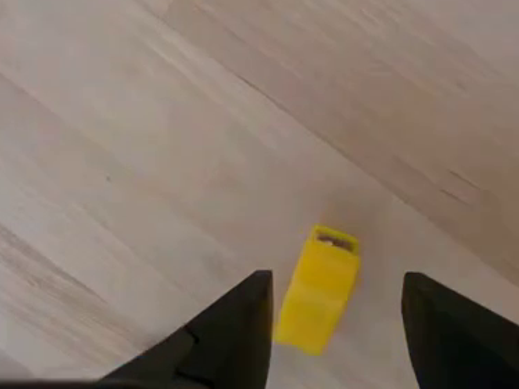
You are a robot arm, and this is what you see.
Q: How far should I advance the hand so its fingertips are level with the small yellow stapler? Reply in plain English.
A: Approx. 1.7 centimeters.
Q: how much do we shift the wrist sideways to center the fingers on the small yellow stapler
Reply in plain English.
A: It comes to 0.6 centimeters to the left.
